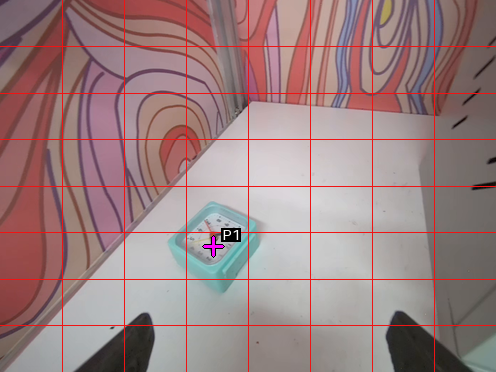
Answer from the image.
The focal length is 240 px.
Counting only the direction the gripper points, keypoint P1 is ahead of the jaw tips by 10.5 cm.
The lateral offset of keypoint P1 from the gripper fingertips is 4.7 cm left.
